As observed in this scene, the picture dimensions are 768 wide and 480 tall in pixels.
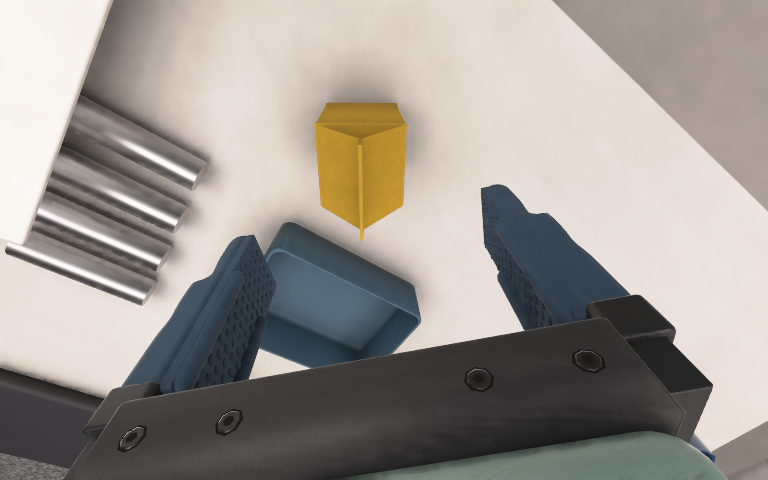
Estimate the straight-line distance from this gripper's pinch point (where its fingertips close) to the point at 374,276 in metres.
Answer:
0.205

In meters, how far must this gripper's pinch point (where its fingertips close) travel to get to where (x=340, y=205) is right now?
0.088

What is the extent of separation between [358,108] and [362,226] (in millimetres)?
112

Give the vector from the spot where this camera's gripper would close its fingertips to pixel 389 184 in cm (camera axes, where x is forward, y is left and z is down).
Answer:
(8.2, -0.9, -3.6)

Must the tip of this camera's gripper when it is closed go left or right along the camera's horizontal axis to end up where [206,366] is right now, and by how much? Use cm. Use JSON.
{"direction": "left", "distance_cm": 4.4}

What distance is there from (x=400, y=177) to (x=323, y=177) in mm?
52

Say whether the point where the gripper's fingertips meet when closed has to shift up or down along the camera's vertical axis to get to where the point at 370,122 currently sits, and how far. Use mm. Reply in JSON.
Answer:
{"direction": "up", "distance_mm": 75}

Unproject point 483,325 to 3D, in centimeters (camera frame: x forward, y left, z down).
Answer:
(43.2, -12.1, 10.4)

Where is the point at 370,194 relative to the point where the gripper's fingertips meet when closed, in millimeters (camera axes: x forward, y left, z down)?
(67, 3, -28)

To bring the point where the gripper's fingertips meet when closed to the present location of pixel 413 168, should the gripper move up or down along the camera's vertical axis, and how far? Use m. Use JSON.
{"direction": "up", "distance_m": 0.066}

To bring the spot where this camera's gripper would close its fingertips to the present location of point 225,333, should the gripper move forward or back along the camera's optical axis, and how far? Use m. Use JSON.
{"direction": "back", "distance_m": 0.041}

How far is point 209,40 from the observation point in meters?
0.270

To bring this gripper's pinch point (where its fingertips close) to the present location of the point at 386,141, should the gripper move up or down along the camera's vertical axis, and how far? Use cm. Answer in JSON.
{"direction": "up", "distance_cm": 6.0}

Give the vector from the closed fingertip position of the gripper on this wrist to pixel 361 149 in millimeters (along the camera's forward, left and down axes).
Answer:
(33, 7, -47)

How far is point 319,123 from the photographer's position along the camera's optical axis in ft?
0.745

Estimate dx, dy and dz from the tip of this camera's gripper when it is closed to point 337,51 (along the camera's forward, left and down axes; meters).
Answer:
(0.124, 0.031, -0.147)

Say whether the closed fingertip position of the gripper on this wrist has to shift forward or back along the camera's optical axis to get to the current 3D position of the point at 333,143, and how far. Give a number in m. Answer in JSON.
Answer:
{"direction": "forward", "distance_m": 0.065}

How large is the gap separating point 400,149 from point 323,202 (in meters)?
0.066

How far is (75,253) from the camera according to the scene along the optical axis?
0.339 meters

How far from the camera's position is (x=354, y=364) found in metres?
0.066
